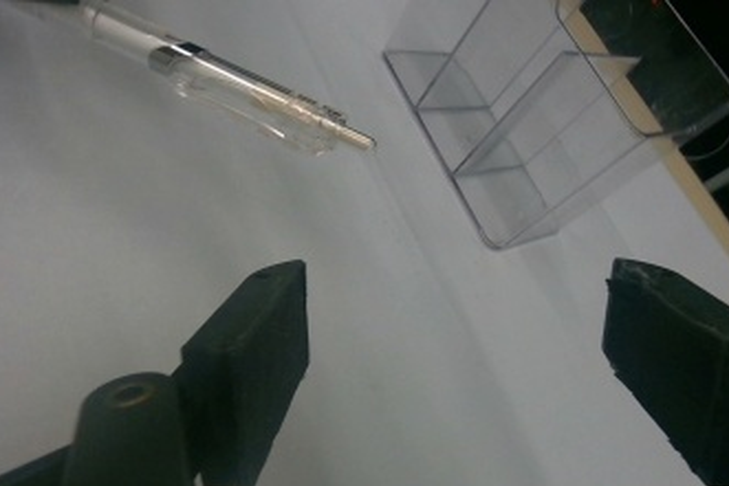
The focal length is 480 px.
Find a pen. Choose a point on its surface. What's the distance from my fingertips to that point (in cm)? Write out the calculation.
Where the fingertips would meet: pixel (451, 291), depth ≈ 11.2 cm
Pen: pixel (289, 115), depth ≈ 13.3 cm
Forward = object depth - fingertip depth = 13.3 - 11.2 = 2.1 cm
Right of the fingertips ≈ -4.3 cm
Down from the fingertips ≈ -4.8 cm
Straight-line distance = √(forward² + right² + down²) = √(2.1² + (-4.3)² + (-4.8)²) = 6.8 cm
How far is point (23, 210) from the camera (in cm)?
14.1
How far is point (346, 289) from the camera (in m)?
0.18
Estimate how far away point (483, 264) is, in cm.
21.9
